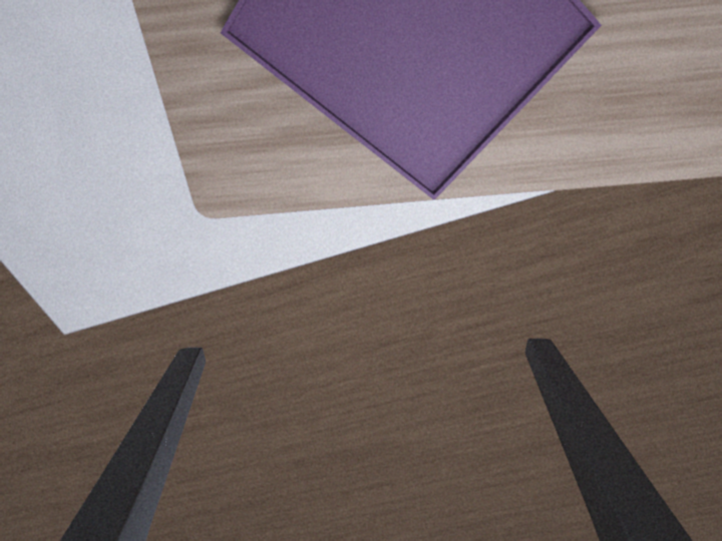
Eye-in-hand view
Between the spot at (210, 283) and the tray at (414, 68), which is further from where the shot was taken?
the spot at (210, 283)
Between the spot at (588, 81) and the spot at (115, 362), which is further from where the shot was taken?
the spot at (115, 362)
Between the spot at (348, 62) and the spot at (212, 434), which is further from where the shot was taken?
the spot at (212, 434)
Between the spot at (670, 298) and the spot at (70, 57), which is further from where the shot was taken?
the spot at (670, 298)
